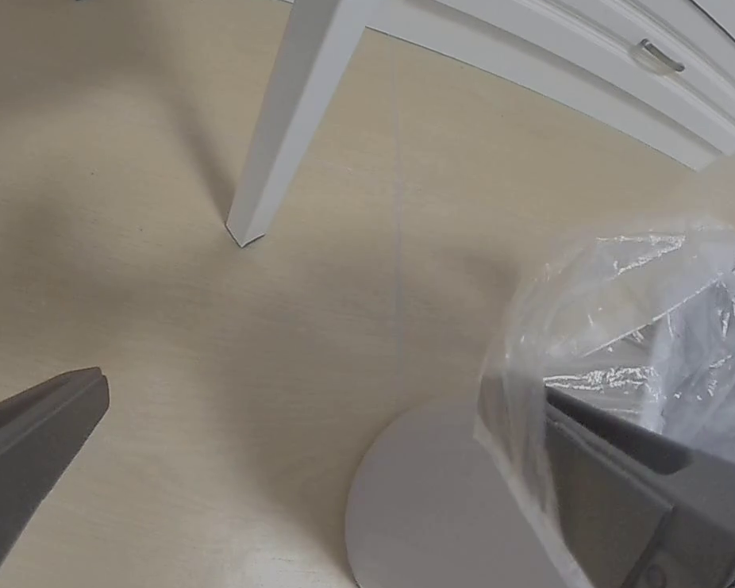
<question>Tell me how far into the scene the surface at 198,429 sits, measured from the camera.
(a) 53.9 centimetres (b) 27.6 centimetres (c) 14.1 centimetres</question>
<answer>b</answer>
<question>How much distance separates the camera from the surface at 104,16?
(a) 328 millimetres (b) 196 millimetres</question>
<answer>a</answer>
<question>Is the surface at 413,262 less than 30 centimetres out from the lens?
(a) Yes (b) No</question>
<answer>b</answer>
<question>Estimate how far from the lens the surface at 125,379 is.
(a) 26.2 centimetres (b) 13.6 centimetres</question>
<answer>a</answer>
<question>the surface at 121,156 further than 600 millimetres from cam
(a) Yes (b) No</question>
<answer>b</answer>
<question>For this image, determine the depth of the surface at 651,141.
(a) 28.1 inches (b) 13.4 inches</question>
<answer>a</answer>
